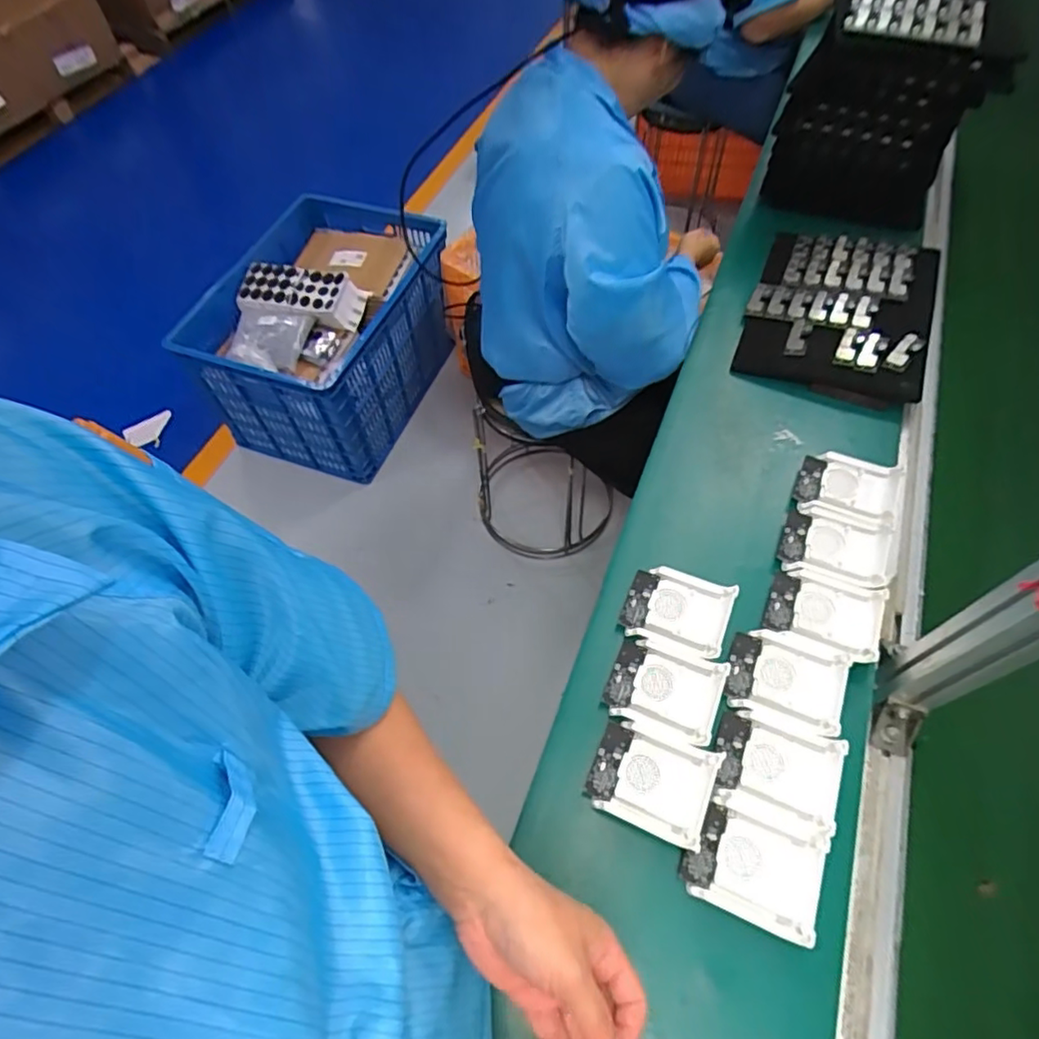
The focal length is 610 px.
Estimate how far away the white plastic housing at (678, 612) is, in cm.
68.1
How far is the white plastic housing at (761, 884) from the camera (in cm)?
54.6
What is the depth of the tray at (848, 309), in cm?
92.3
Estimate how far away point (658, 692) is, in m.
0.628
